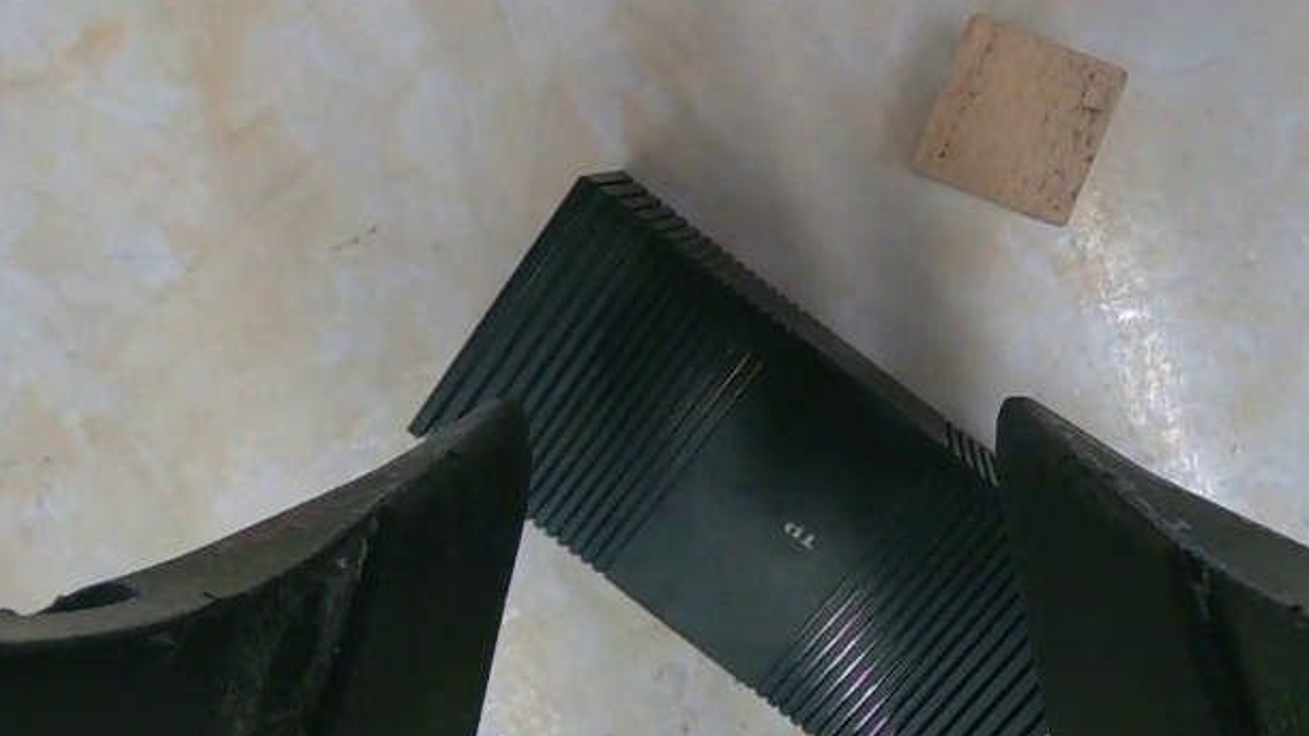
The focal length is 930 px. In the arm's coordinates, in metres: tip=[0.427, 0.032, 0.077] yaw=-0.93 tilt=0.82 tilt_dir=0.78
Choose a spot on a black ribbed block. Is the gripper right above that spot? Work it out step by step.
Black ribbed block: at (765, 490)
Going straight down, the gripper lands at: (788, 384)
Gap right in the picture ≈ -0.005 m
Gap up in the picture ≈ -0.021 m
Picture right, in the arm's axes = (cos(yaw), sin(yaw)) = (cos(-0.93), sin(-0.93)) = (0.598, -0.802)
Picture up, in the arm's axes = (-sin(yaw), cos(yaw)) = (0.802, 0.598)
Move = gap right · picture right + gap up · picture up = -0.005 · (0.598, -0.802) + (-0.021) · (0.802, 0.598) = (-0.020, -0.009) m
New position = tip + move = (0.427, 0.032) + (-0.020, -0.009) = (0.407, 0.023) m
Distance to move = √((-0.020)² + (-0.009)²) = 0.022 m
Lined up (within 0.02 m)? 0.022 ≥ 0.02, so no
